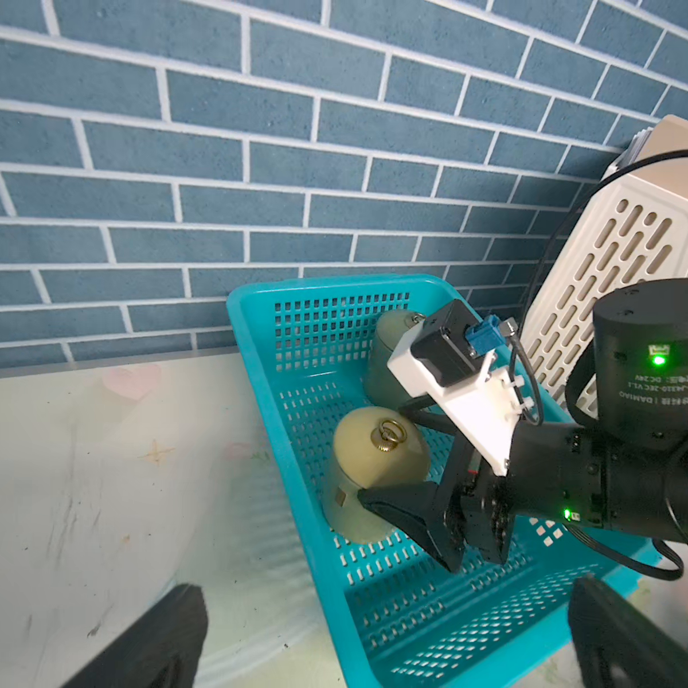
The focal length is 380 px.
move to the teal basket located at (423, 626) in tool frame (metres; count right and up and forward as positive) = [+0.029, -0.222, +0.123]
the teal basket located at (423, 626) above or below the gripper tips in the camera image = below
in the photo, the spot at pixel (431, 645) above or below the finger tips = below
